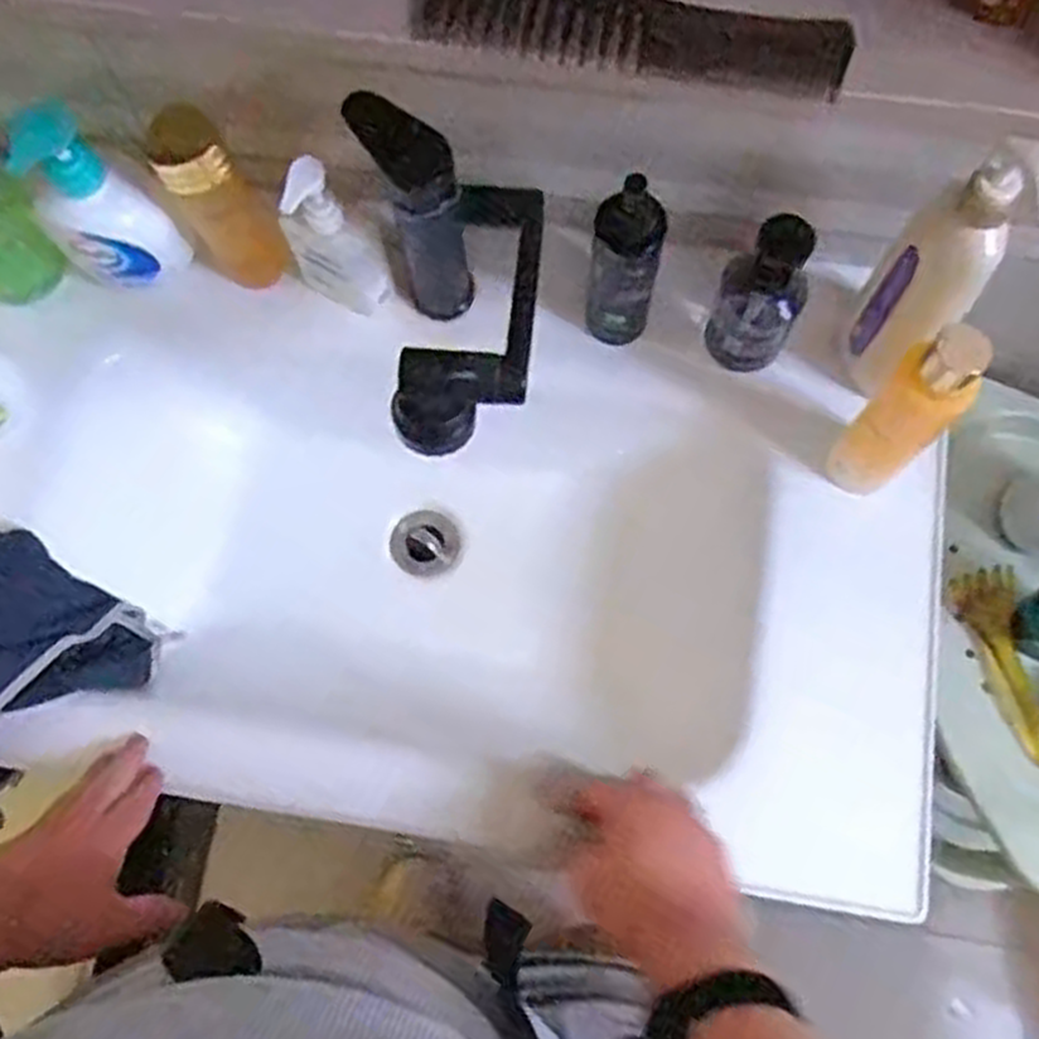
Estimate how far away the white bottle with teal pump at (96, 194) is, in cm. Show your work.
Edges: (8, 120), (156, 279)
Real span ~ 15.4 cm
Span in pixels = sqrt((156 - 8)**2 + (279 - 120)**2) = 217 px
Focal length ~ 970 px
Depth = focal length * real span / span in pixels = 970 * 15.4 / 217 = 68.8 cm
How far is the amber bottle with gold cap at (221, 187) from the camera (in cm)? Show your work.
Edges: (162, 108), (274, 284)
Real span ~ 15.2 cm
Span in pixels = sqrt((274 - 162)**2 + (284 - 108)**2) = 209 px
Depth = focal length * real span / span in pixels = 970 * 15.2 / 209 = 70.5 cm
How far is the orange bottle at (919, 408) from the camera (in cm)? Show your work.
Edges: (977, 328), (846, 491)
Real span ~ 13.5 cm
Span in pixels = sqrt((977 - 846)**2 + (491 - 328)**2) = 209 px
Depth = focal length * real span / span in pixels = 970 * 13.5 / 209 = 62.7 cm
